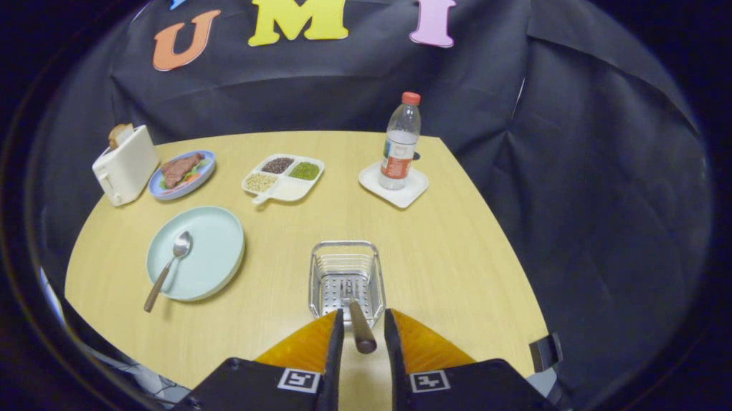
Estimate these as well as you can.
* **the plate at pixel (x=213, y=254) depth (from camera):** 325mm
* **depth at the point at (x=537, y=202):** 748mm
